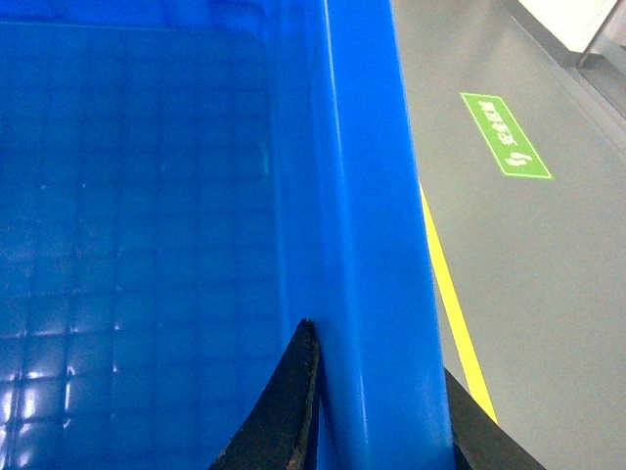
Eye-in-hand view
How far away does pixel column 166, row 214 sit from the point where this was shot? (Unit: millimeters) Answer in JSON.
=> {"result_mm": 222}
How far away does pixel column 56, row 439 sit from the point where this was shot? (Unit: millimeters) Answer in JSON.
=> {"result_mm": 188}
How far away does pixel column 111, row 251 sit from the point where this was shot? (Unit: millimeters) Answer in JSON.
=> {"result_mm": 213}
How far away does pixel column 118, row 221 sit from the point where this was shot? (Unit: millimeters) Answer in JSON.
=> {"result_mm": 218}
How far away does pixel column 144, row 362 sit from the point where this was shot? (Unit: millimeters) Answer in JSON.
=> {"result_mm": 200}
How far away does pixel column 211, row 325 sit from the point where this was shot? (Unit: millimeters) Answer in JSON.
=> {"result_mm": 209}
